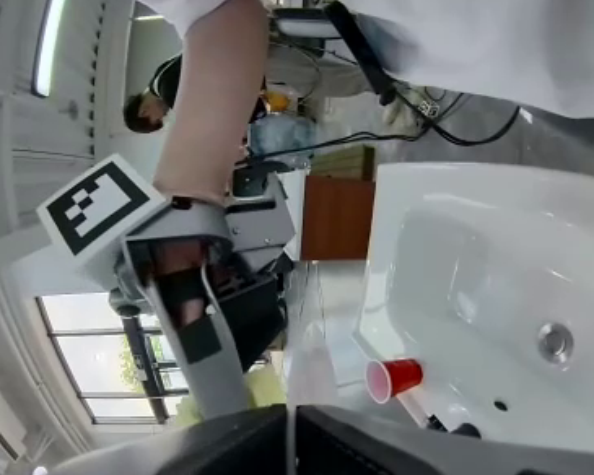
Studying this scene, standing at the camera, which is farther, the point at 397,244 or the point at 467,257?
the point at 397,244

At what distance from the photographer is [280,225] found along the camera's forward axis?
0.576ft

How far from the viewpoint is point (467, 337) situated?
0.960 feet

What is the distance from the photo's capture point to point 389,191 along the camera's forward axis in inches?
18.58

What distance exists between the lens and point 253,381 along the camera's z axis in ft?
0.414

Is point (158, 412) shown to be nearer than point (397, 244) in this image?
No

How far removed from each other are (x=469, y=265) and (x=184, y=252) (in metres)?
0.359

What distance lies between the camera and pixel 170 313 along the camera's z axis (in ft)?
0.387

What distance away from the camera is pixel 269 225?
0.173 m

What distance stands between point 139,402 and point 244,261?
19.315 feet

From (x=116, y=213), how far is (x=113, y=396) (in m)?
5.935

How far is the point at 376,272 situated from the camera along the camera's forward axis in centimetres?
50.3

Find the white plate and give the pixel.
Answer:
(305, 350)

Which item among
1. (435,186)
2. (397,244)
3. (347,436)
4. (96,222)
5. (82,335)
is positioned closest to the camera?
(347,436)

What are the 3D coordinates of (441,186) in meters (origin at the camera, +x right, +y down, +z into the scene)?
(0.226, -0.087, 0.363)

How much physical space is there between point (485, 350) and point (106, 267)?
16.36 inches

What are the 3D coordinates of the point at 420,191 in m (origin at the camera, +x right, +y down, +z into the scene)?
(0.210, -0.085, 0.403)

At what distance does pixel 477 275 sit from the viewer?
298 mm
